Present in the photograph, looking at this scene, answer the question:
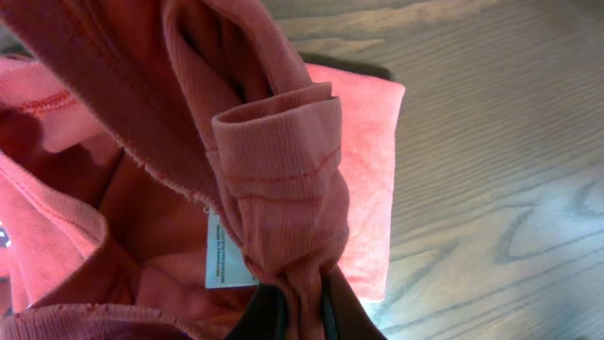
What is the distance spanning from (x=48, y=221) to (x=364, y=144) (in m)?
0.201

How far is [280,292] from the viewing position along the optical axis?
2.88 inches

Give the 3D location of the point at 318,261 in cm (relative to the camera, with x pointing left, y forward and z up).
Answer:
(-0.4, 7.9, -2.3)

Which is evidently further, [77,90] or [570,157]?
[570,157]

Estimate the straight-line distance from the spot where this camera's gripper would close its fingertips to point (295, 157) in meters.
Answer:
0.040

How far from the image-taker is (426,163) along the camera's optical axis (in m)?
0.252

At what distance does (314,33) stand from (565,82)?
0.777 feet

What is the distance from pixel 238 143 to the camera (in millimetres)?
77

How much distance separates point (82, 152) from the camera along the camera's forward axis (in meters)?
0.177

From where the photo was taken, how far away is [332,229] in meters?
0.085

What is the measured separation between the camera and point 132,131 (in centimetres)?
12.8

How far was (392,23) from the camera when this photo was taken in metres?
0.228

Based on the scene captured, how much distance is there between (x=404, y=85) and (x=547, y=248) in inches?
8.81

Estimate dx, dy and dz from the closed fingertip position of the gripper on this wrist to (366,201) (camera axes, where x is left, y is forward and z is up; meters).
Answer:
(-0.049, 0.141, 0.010)

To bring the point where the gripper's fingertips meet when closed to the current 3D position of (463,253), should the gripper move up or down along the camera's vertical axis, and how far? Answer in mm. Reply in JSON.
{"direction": "down", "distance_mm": 41}

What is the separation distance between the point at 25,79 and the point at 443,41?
272 mm

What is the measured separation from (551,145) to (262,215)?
314 mm

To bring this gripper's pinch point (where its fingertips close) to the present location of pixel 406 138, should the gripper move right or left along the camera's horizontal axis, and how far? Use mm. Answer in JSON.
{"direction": "right", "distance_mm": 82}

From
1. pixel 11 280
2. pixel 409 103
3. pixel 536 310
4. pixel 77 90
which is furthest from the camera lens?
pixel 536 310

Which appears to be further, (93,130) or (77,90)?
(93,130)

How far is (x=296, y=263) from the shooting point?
78 millimetres

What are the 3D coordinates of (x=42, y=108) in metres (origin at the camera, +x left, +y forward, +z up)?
(0.142, 0.165, 0.034)

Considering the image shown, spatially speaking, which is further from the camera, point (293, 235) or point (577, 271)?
point (577, 271)

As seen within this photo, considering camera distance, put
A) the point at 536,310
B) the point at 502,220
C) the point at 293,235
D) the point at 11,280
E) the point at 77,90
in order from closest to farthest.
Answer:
1. the point at 293,235
2. the point at 77,90
3. the point at 11,280
4. the point at 502,220
5. the point at 536,310

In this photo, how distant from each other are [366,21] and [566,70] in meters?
0.197

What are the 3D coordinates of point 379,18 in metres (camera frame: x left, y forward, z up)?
(-0.056, 0.226, 0.113)

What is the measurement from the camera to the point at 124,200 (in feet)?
0.602
